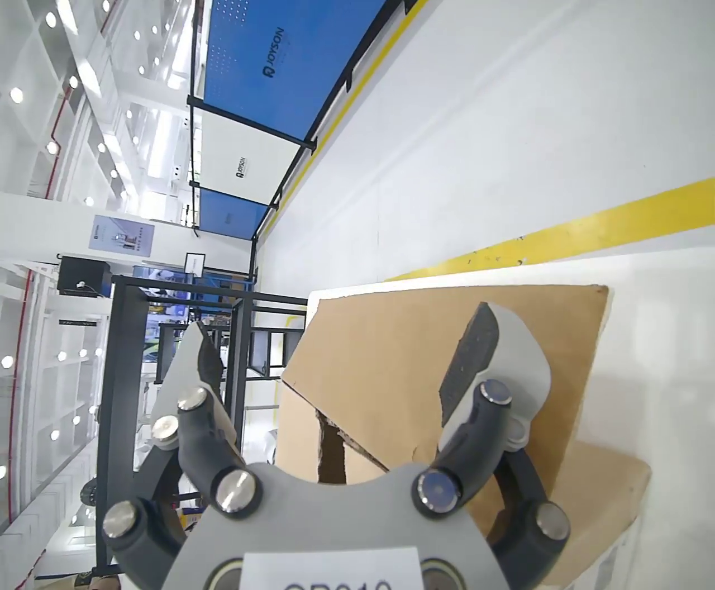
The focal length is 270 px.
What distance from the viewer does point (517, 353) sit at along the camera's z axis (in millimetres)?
79

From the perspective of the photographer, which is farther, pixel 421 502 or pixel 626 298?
pixel 626 298

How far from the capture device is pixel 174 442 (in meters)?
0.074

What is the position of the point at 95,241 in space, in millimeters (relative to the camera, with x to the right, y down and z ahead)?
(-2632, -512, 2703)

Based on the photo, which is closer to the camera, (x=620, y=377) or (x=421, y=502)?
(x=421, y=502)

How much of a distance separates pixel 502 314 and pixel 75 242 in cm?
386.1

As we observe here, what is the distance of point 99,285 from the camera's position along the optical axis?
2725 millimetres

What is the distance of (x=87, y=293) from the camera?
2687mm

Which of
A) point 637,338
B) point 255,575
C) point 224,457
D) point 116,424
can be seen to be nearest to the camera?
point 255,575

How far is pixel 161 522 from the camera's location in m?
0.062

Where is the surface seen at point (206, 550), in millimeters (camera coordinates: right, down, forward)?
(-27, 49, 48)

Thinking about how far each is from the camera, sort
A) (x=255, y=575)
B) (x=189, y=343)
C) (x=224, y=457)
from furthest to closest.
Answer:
(x=189, y=343)
(x=224, y=457)
(x=255, y=575)

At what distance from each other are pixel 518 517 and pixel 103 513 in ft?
2.990

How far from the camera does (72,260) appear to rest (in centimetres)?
263.8

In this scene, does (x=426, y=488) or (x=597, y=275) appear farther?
(x=597, y=275)

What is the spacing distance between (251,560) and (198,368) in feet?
0.196

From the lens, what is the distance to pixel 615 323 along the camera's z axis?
0.604 ft

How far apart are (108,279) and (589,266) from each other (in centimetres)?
381.3

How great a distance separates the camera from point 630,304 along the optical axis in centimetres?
17.7

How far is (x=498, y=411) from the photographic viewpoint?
70 millimetres

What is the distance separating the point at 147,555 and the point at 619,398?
0.880ft

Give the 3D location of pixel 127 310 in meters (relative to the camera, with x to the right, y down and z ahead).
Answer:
(-0.581, 0.052, 0.696)
